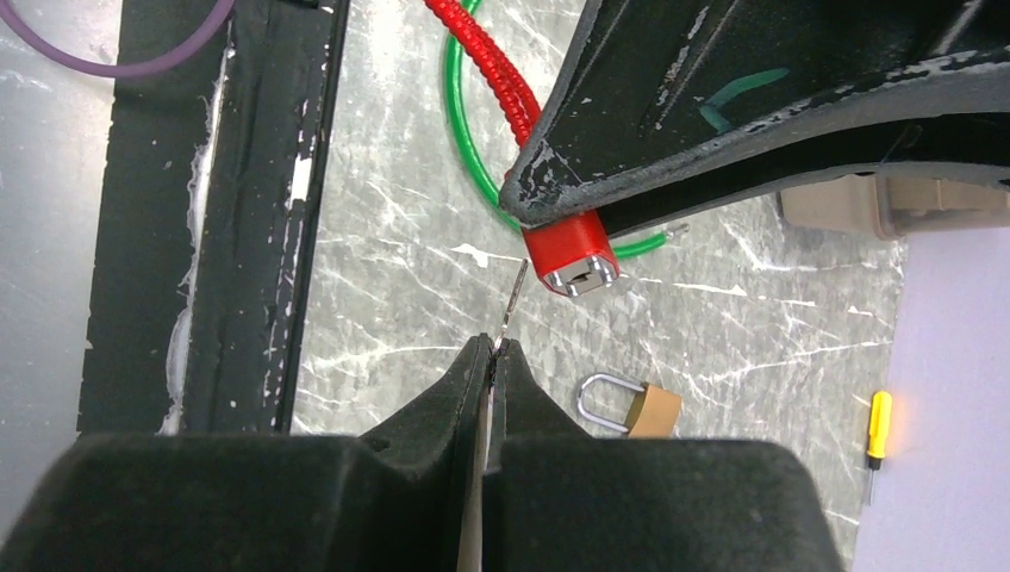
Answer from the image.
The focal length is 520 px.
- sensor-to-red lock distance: 124 mm
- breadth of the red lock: 19 mm
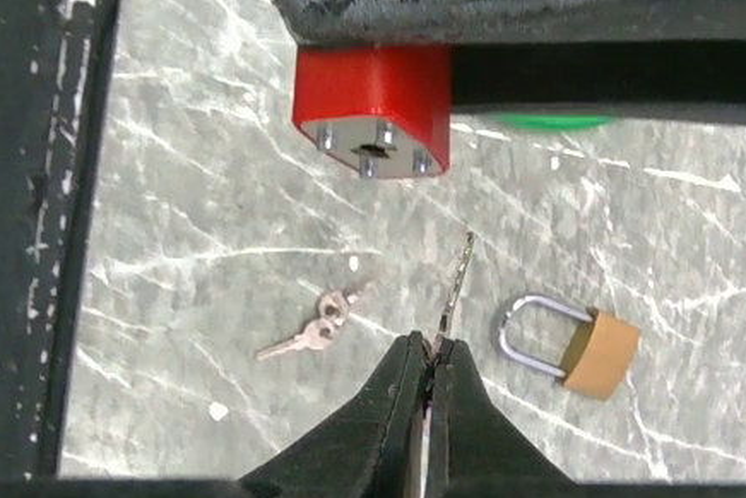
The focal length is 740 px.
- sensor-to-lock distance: 504 mm
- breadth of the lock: 49 mm
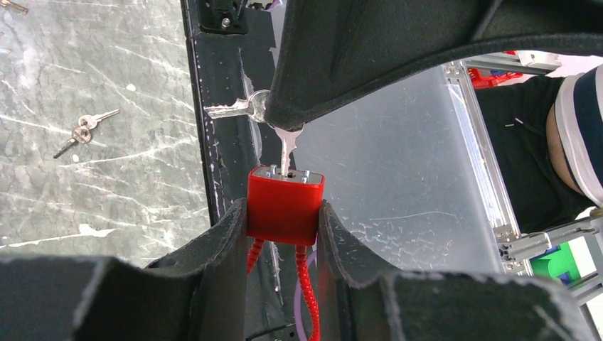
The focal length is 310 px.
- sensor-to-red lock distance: 131 mm
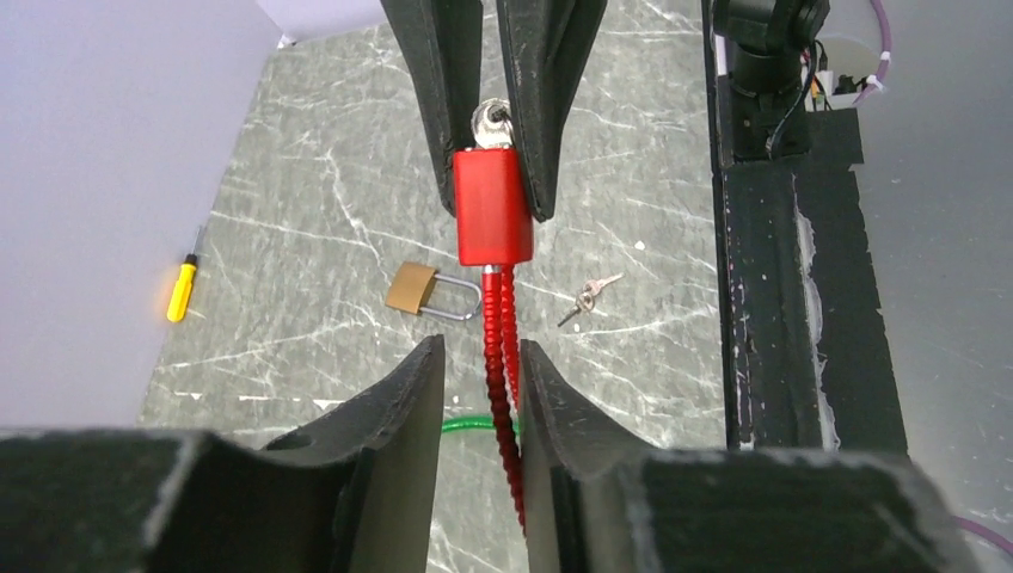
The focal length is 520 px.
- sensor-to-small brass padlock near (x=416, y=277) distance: 585 mm
